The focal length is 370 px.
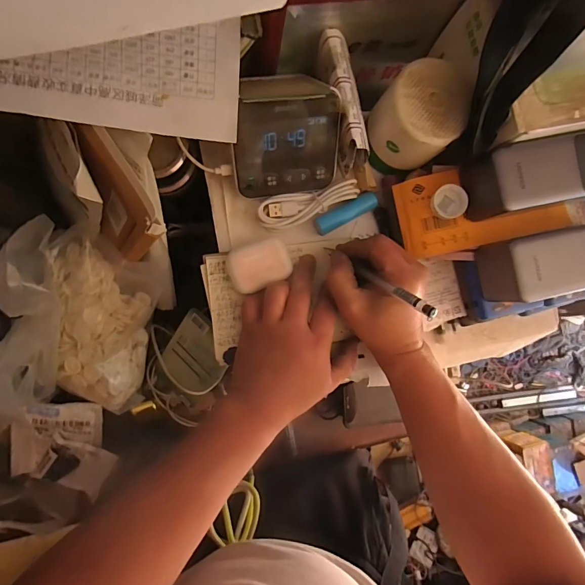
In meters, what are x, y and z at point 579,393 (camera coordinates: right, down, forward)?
(1.063, 0.374, 1.368)

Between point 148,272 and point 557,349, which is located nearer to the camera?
point 148,272

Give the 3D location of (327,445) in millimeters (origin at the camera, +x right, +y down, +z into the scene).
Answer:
(54, 237, 575)

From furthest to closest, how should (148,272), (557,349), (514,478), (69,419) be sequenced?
(557,349) > (69,419) > (148,272) > (514,478)

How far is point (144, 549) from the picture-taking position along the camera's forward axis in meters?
0.247

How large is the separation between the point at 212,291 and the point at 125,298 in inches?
5.62

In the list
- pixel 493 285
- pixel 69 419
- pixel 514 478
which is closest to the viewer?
pixel 514 478

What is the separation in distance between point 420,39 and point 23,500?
711 mm

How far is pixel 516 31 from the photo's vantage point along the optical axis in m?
0.254

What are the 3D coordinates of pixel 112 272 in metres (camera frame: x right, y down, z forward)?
(-0.195, -0.022, 0.400)

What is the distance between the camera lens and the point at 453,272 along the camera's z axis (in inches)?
14.89

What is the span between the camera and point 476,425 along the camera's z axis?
1.044ft

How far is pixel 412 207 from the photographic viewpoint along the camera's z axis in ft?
1.149

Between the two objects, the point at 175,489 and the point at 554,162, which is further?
the point at 554,162

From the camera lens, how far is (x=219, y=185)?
359 millimetres

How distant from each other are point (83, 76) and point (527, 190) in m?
0.351

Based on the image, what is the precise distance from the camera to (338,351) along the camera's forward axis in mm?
356

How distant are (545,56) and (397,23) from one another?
0.455ft

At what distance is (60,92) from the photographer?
264 mm

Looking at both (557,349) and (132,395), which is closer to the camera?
(132,395)

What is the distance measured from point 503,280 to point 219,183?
0.898 ft

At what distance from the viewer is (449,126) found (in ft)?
1.015

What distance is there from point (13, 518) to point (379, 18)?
726 millimetres
